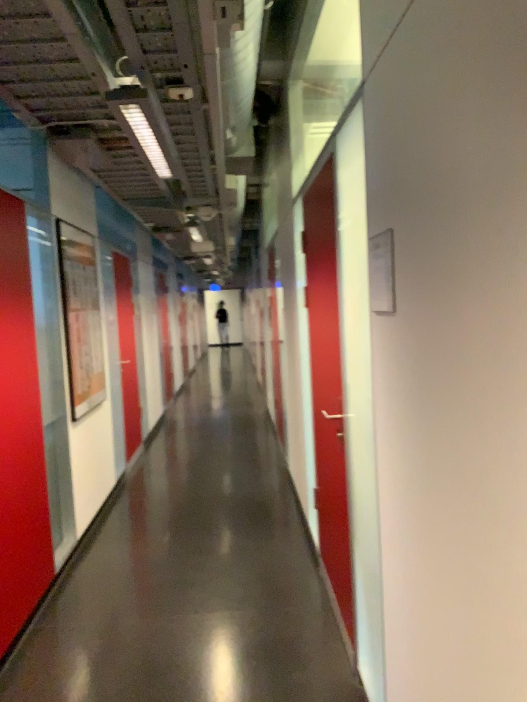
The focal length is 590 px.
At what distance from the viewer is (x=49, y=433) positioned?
11.7 feet

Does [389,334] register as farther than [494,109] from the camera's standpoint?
Yes

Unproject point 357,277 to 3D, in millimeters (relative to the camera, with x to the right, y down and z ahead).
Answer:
(299, -210, 1868)

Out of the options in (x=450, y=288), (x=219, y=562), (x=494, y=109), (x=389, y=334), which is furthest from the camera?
(x=219, y=562)

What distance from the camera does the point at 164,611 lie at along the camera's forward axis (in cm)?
300

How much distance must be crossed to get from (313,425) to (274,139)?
1976 mm

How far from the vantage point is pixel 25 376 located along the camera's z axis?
2996mm

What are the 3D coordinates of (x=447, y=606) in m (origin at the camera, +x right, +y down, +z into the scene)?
(0.38, 0.54, 1.22)

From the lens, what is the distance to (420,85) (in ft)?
4.09

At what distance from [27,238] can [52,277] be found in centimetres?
39

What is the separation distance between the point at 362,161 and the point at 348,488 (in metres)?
1.13

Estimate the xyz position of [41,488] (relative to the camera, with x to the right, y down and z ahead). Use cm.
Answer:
(-108, 71, 290)

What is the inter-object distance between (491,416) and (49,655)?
2.51 meters

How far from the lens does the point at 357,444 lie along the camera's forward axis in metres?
2.02

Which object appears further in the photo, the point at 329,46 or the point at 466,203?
the point at 329,46

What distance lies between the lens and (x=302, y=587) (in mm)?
3180

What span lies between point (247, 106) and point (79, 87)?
105 cm

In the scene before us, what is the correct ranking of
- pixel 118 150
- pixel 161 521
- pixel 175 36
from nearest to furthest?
pixel 175 36 < pixel 118 150 < pixel 161 521

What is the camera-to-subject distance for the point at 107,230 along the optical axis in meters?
4.80

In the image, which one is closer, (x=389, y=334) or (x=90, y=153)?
(x=389, y=334)

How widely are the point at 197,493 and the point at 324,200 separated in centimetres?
297

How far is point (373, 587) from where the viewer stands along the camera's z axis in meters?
1.97

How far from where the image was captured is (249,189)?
400 cm
